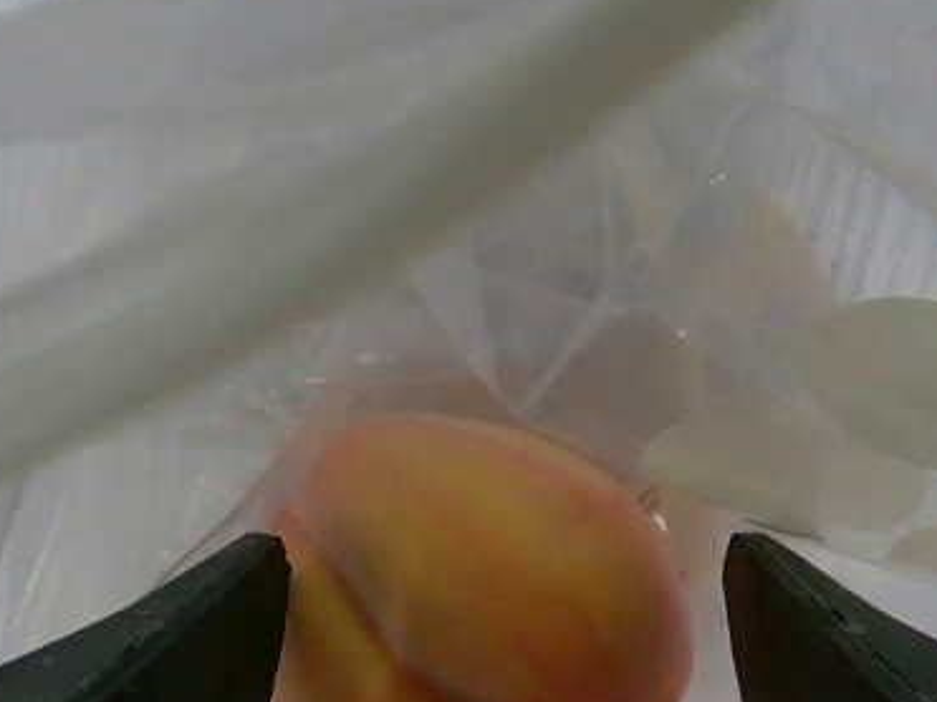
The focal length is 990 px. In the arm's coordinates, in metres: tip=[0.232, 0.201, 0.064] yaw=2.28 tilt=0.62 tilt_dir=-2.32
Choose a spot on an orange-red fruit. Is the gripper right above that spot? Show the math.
Orange-red fruit: at (491, 624)
Where the gripper would land: (502, 551)
Error right in the picture ~ 0.001 m
Error up in the picture ~ -0.002 m
Picture right, in the arm's axes = (cos(yaw), sin(yaw)) = (cos(2.28), sin(2.28)) = (-0.651, 0.759)
Picture up, in the arm's axes = (-sin(yaw), cos(yaw)) = (-0.759, -0.651)
Move = error right * picture right + error up * picture up = 0.001 * (-0.651, 0.759) + (-0.002) * (-0.759, -0.651) = (0.001, 0.002) m
New position = tip + move = (0.232, 0.201) + (0.001, 0.002) = (0.233, 0.203) m
Distance to move = sqrt(0.001**2 + 0.002**2) = 0.002 m
Lined up (within 0.02 m)? 0.002 < 0.02, so yes
